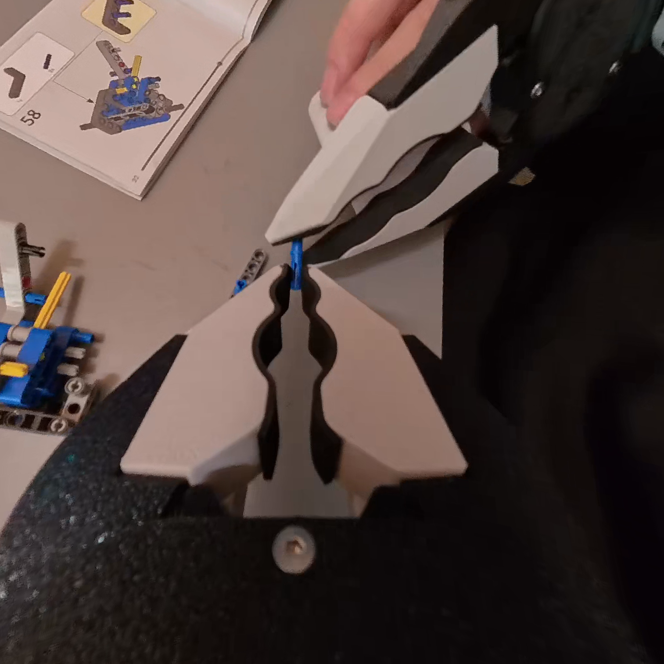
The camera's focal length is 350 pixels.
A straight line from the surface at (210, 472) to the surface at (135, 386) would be 0.030 metres long.
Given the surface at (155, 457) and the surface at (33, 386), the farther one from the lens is the surface at (33, 386).
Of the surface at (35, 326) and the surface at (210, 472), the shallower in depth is the surface at (210, 472).
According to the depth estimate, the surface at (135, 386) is 0.078 metres from the camera.
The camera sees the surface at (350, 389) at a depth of 0.083 metres.
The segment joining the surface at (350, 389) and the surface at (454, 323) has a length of 0.178 metres.
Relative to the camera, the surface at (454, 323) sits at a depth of 0.243 metres.
